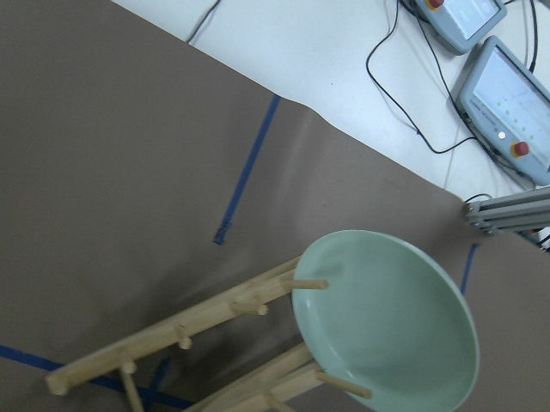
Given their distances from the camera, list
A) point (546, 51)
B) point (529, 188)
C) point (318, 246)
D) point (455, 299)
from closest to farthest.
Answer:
point (455, 299), point (318, 246), point (529, 188), point (546, 51)

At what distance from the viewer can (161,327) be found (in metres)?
0.405

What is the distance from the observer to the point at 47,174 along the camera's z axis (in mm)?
424

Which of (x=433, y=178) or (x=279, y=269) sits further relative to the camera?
(x=433, y=178)

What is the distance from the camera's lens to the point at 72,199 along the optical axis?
430mm

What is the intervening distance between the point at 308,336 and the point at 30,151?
35.6 cm

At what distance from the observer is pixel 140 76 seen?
0.481 metres

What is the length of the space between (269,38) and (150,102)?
298mm

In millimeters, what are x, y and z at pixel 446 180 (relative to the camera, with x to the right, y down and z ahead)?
(342, -54, 797)

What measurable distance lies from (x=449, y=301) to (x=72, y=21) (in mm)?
497

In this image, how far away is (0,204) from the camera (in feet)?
1.324

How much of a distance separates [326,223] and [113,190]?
275 millimetres

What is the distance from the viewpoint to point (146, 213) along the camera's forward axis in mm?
458

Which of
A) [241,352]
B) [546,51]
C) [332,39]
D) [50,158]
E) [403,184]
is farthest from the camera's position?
[546,51]

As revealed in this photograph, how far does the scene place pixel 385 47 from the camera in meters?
0.789

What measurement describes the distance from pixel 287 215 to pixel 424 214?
237mm

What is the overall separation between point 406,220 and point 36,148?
0.496m

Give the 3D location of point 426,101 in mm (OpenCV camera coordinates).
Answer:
(308, -216, 810)

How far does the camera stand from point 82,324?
0.415 meters

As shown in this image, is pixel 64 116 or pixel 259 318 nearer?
pixel 64 116

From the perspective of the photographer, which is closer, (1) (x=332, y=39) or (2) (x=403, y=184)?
(2) (x=403, y=184)

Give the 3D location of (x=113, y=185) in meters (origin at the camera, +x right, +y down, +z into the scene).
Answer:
(-0.181, -0.025, 0.449)

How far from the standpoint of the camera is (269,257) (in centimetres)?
50.8
